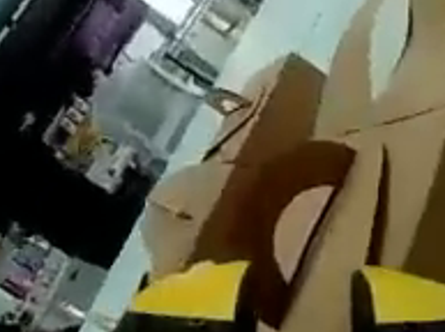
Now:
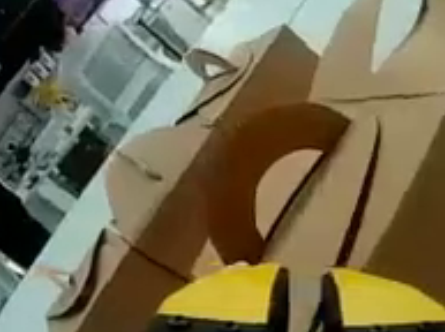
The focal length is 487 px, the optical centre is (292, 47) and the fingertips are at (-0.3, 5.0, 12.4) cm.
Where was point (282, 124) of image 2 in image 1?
[291, 164]
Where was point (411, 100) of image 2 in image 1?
[413, 120]
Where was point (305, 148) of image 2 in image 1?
[316, 186]
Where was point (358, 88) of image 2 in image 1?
[360, 117]
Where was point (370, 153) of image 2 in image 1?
[379, 182]
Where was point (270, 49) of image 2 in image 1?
[280, 79]
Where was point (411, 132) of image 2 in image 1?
[417, 155]
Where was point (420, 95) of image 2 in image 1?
[422, 114]
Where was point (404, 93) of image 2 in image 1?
[406, 115]
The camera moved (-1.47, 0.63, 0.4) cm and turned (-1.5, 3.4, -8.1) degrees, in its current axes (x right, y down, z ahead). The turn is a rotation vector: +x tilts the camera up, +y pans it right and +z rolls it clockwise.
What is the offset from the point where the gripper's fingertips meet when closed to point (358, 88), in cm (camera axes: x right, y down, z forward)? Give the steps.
In image 1: (360, 117)
Lens distortion: small
With the camera's turn undone = (360, 117) rotated by (1.5, -3.4, 8.1) degrees = (321, 110)
Parallax in x = 321 - 358 = -37 px
Pixels from centre = 321 - 292 = 29 px
Depth = (focal length * move right - pixels from centre * move ahead) / parallax = (487 * (-1.47) - 29 * 0.4) / (-37) = (-715.89 - 11.6) / (-37) = -727.49 / (-37) = 19.7 cm
Right of the camera = (x - centre x) * depth / focal length = (358 - 292) * 19.7 / 487 = 2.7 cm
Down from the camera = (y - centre y) * depth / focal length = (88 - 47) * 19.7 / 487 = 1.7 cm
Offset = (right, down, depth) - fingertips = (2.7, 1.7, 19.7) - (-0.3, 5.0, 12.4) = (3.0, -3.3, 7.3) cm
Would the fingertips close on that exact spot? no
